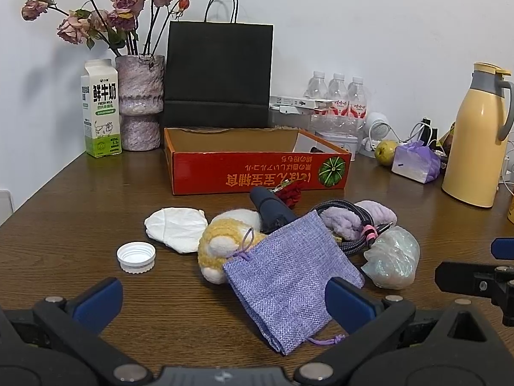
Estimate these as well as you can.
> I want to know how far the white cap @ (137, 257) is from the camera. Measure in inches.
12.5 inches
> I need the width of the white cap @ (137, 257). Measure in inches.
1.6 inches
